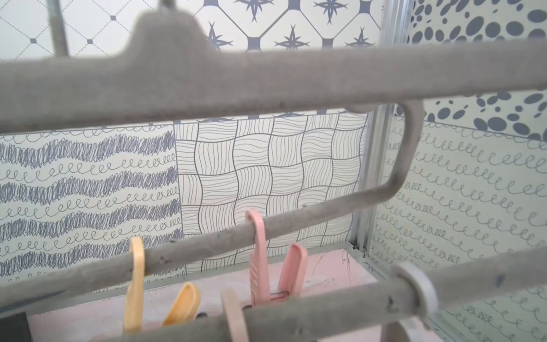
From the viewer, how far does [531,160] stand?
1.232ft

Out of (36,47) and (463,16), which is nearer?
(36,47)

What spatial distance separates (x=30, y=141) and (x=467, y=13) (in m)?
0.644

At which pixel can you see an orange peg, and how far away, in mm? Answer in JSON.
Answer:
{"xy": [135, 275], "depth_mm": 104}

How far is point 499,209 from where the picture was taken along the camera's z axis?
0.410 m

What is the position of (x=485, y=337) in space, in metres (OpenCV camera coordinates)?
(0.310, 0.233, 0.443)

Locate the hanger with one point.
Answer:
[229, 79]

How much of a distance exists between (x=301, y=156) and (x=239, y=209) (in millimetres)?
154

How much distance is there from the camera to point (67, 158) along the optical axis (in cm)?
35.8

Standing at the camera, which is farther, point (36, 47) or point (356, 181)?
point (356, 181)

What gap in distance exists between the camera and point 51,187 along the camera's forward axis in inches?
14.11

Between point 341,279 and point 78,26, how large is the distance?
1.819ft

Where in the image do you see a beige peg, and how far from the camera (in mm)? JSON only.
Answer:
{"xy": [235, 324], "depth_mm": 58}

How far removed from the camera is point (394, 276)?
78 mm

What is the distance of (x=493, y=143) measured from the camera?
0.408 m

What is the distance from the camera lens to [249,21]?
1.376 ft

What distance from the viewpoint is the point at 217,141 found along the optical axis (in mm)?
449

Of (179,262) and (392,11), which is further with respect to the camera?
(392,11)

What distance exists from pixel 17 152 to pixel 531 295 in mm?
715

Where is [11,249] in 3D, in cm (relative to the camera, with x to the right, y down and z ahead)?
(-41.3, 11.6, 35.6)
